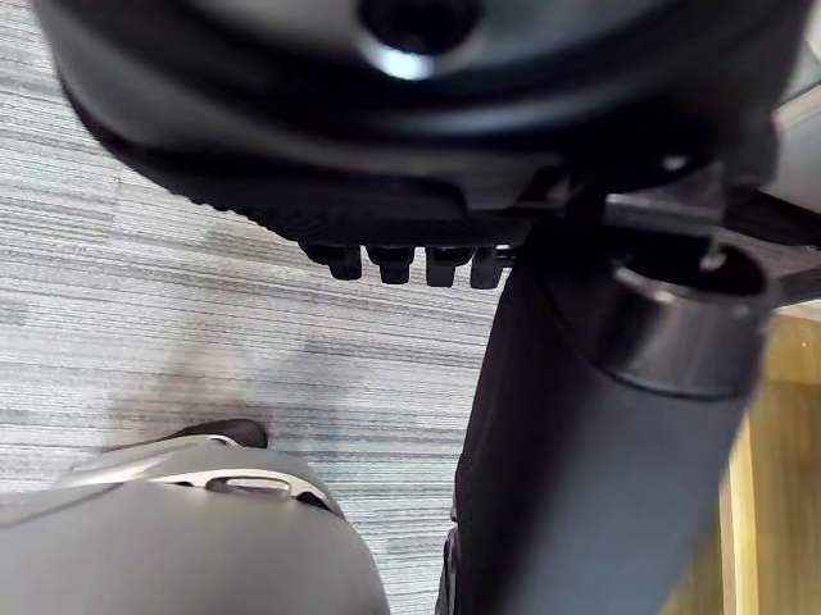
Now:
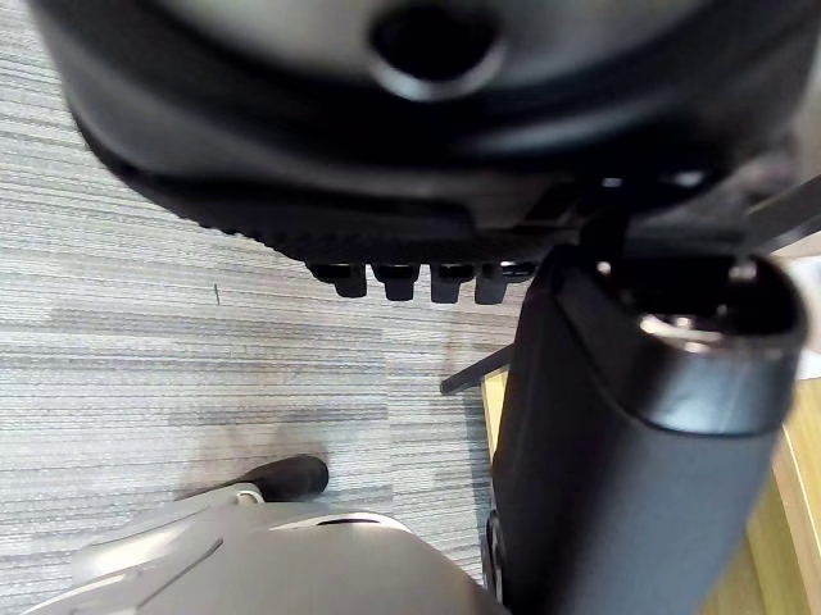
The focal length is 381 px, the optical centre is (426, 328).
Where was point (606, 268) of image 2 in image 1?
moved
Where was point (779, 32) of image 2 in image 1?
on the gripper
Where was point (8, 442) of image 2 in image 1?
[169, 350]
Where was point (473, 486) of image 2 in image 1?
hidden
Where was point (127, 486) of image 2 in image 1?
[272, 401]
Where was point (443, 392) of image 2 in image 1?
hidden
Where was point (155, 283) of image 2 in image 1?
hidden
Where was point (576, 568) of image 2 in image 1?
on the gripper
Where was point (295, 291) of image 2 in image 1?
hidden
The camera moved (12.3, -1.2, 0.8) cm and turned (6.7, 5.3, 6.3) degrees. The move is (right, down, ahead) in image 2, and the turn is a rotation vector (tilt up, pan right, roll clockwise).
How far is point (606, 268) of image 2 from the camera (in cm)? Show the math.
In image 1: it moved, so can't triangulate
Depth ≈ 5.1 cm
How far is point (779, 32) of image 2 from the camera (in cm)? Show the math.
In image 1: it moves with the camera, so can't triangulate
Depth ≈ 3.4 cm
